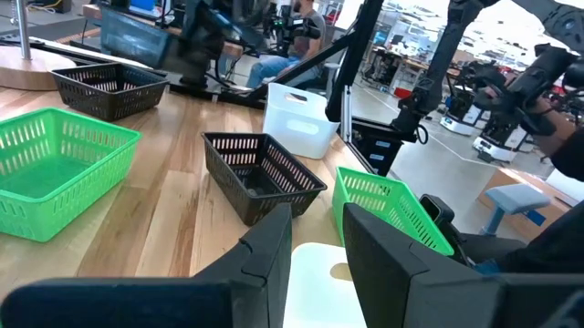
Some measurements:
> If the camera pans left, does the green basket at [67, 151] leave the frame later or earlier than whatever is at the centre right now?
later
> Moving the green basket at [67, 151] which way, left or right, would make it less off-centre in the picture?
right
